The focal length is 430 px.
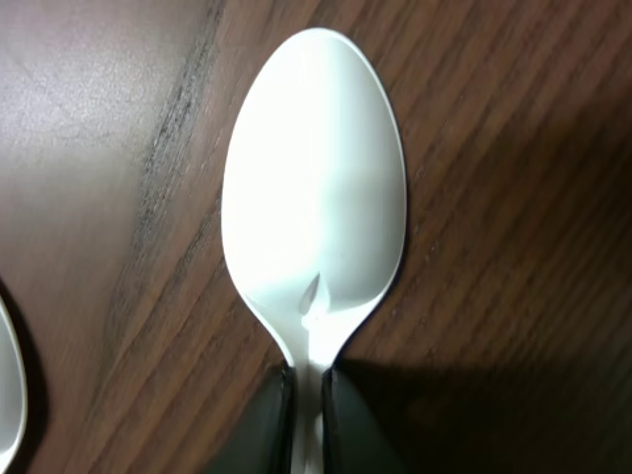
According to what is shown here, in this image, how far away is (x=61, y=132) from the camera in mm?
87

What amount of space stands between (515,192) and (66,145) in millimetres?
95

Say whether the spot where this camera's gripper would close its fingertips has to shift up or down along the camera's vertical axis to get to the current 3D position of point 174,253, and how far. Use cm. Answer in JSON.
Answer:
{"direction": "up", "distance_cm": 3.0}

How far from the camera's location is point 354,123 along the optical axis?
0.086 meters

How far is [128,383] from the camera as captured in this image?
0.098m

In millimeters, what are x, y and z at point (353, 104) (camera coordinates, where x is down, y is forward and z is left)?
(-26, 85, -7)

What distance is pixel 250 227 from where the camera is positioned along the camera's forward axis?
9.0cm

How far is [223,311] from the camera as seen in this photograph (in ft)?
0.310

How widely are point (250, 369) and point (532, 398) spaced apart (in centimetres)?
6.5

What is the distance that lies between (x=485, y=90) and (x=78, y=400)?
0.114 m

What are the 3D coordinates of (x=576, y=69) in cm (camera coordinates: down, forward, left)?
(-3.4, 8.7, -5.2)

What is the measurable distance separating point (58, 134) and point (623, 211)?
0.120 m

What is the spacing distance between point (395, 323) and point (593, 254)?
0.148ft

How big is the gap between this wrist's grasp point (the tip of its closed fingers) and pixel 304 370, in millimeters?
5

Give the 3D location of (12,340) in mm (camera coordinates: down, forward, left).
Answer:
(23, 93, 68)

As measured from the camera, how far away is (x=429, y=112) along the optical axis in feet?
0.288

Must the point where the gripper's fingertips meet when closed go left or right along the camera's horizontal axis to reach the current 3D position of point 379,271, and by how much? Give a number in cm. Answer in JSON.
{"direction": "right", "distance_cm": 1.8}

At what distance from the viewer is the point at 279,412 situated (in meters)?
0.073

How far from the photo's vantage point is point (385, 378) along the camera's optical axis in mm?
98

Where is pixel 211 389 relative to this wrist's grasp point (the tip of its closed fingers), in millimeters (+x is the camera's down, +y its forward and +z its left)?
(1, 3, 20)

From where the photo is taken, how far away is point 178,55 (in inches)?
3.34
